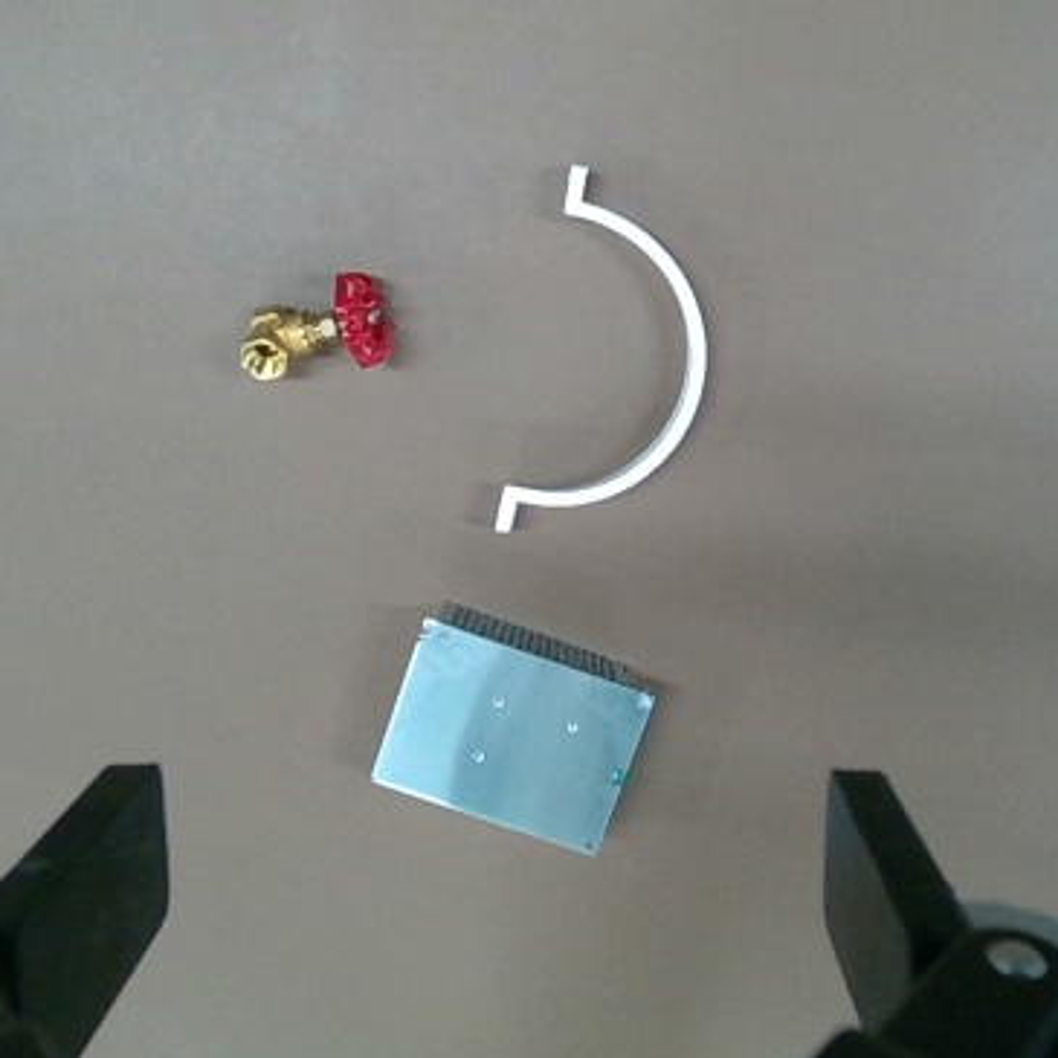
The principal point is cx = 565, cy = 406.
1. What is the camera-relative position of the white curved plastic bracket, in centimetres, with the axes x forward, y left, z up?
(58.7, -0.6, 10.4)
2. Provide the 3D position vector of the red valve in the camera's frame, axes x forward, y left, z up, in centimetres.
(57.3, 10.1, 3.7)
